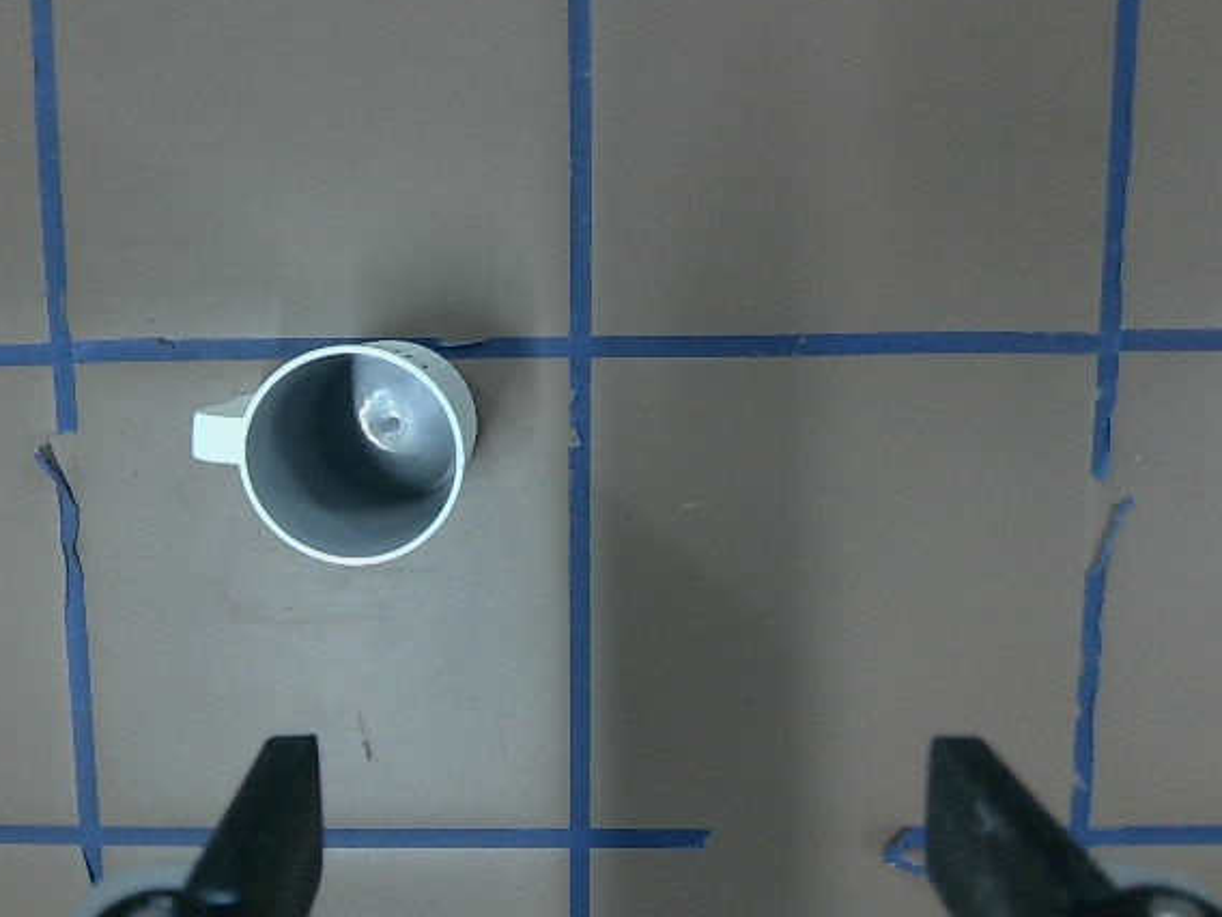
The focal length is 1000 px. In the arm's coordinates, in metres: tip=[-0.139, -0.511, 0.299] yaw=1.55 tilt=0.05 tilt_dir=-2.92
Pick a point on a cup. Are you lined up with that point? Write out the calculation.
Cup: pixel (353, 442)
Going straight down, the gripper lands at: (579, 486)
Offset right in the picture ≈ -0.104 m
Offset up in the picture ≈ 0.023 m
Picture right, in the arm's axes = (cos(yaw), sin(yaw)) = (cos(1.55), sin(1.55)) = (0.021, 1.000)
Picture up, in the arm's axes = (-sin(yaw), cos(yaw)) = (-1.000, 0.021)
Move = offset right × picture right + offset up × picture up = -0.104 × (0.021, 1.000) + 0.023 × (-1.000, 0.021) = (-0.025, -0.104) m
Goal = tip + move = (-0.139, -0.511) + (-0.025, -0.104) = (-0.164, -0.615) m
Length of the move = √((-0.025)² + (-0.104)²) = 0.107 m
Lined up (within 0.02 m)? 0.107 ≥ 0.02, so no
